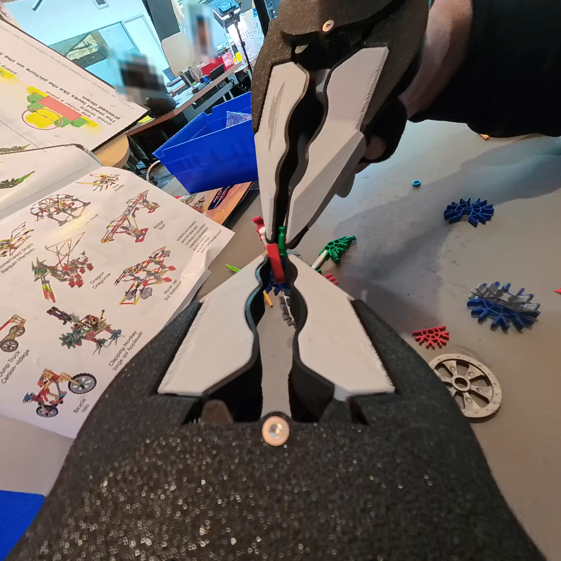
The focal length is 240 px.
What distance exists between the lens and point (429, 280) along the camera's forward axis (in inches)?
8.06

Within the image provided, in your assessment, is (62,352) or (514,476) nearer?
(514,476)

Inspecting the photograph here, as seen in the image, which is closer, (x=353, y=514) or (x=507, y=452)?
(x=353, y=514)

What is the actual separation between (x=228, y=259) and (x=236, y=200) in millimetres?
117

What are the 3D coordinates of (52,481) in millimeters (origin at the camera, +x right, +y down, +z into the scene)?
(-208, 183, 214)

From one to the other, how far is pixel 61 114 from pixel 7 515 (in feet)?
1.153

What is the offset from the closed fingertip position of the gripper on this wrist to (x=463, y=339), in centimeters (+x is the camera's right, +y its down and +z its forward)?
(13.0, 5.8, 1.6)

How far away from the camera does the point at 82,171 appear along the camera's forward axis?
208 millimetres

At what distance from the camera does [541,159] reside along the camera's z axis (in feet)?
0.797

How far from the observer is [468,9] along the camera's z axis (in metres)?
0.152

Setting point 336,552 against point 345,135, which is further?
point 345,135

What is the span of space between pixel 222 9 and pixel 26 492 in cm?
334.1

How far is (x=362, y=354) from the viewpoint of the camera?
0.073 metres

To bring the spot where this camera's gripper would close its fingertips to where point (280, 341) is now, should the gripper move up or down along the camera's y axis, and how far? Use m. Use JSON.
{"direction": "down", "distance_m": 0.072}

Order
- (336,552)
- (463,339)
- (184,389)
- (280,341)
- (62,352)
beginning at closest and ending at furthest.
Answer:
(336,552) → (184,389) → (62,352) → (463,339) → (280,341)

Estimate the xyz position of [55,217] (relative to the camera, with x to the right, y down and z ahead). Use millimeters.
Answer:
(-166, -46, 174)

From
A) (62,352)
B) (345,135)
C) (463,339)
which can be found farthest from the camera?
(463,339)

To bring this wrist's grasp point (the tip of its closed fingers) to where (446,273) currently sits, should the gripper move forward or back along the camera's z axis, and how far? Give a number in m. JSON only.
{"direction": "forward", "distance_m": 0.052}

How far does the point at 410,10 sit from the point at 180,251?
0.191m

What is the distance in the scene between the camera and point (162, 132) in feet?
6.864

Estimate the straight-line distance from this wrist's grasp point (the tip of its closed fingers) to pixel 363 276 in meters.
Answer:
0.115

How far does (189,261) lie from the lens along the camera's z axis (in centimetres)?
19.0

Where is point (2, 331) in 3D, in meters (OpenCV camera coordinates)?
(-0.164, 0.030, 0.139)

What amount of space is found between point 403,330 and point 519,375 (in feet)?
0.223

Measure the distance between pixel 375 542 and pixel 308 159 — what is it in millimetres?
134

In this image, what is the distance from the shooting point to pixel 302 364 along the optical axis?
7.1 centimetres

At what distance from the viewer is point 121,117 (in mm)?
271
